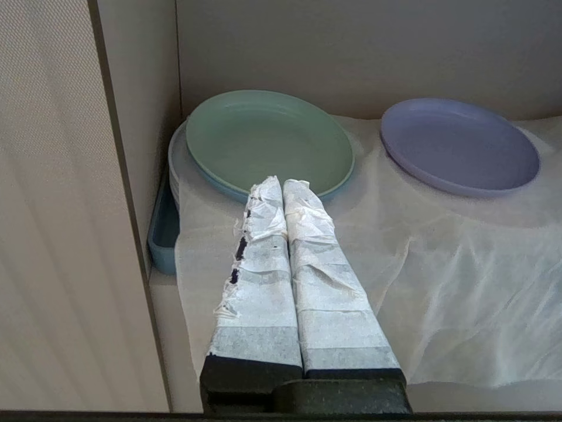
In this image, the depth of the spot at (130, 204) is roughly 0.285 metres.
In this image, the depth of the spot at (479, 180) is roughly 0.455 metres.
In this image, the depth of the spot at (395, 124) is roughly 0.521 metres.
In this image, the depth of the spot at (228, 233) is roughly 0.356 metres.
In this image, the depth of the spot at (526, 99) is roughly 0.662 metres.
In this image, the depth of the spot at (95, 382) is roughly 0.489 metres.
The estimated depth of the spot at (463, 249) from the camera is 0.400 metres.
